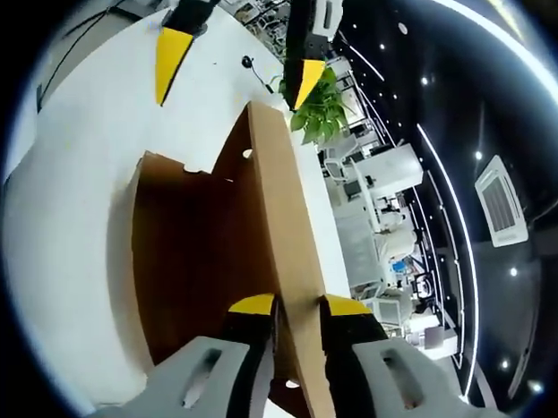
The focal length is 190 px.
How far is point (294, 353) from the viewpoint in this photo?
0.305 ft

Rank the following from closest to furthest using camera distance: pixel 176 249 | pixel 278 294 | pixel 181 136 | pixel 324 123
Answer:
pixel 278 294 → pixel 176 249 → pixel 181 136 → pixel 324 123

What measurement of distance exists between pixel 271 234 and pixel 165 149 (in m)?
0.315

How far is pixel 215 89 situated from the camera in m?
0.493

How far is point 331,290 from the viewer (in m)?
0.709

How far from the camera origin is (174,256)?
0.260 m

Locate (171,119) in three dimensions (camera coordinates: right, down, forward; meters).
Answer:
(-0.236, -0.194, 0.330)

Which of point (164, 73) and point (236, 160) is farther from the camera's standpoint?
point (236, 160)

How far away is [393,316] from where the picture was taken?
5.199 feet

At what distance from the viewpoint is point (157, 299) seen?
8.36 inches

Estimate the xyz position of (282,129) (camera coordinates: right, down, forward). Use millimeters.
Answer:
(3, -72, 160)

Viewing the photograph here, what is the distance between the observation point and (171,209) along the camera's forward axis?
0.279 m

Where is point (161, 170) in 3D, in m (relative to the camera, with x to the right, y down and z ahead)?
(-0.160, -0.053, 0.218)

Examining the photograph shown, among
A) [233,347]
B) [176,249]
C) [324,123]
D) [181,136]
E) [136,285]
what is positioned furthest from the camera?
[324,123]

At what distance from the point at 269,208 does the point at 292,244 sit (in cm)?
2.8

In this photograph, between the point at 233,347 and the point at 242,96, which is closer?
the point at 233,347

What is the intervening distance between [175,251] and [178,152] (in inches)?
7.77

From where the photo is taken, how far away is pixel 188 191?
0.271m

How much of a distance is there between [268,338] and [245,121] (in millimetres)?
179

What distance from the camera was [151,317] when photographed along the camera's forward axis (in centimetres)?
19.3

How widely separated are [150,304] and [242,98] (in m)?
0.692

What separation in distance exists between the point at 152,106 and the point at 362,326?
46.6 cm

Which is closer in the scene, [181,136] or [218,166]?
[218,166]
